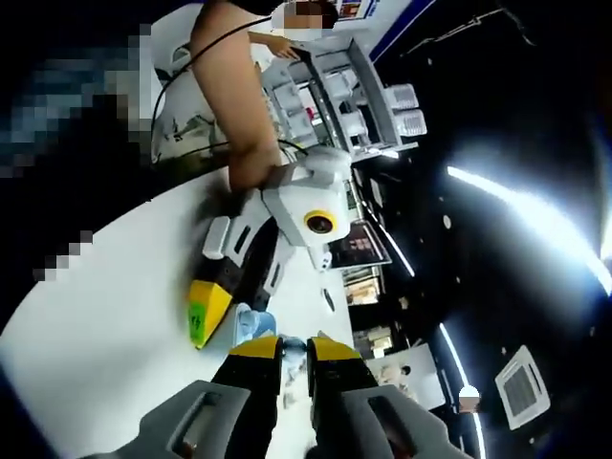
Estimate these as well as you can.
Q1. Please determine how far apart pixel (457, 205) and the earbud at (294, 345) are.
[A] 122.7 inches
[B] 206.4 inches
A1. [A]

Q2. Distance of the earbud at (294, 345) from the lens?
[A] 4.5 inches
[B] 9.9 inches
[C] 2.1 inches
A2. [A]

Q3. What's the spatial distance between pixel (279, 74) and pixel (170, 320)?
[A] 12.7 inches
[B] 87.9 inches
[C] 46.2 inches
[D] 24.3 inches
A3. [B]

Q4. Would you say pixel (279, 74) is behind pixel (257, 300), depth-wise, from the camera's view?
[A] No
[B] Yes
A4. [B]

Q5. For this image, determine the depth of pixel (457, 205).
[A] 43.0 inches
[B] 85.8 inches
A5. [B]

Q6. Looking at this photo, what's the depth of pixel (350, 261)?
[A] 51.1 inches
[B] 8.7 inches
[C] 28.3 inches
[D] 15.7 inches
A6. [C]

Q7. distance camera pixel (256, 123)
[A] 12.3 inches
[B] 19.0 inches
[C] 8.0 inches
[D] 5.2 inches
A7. [C]

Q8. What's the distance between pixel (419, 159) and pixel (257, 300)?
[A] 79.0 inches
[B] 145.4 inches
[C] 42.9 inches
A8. [B]

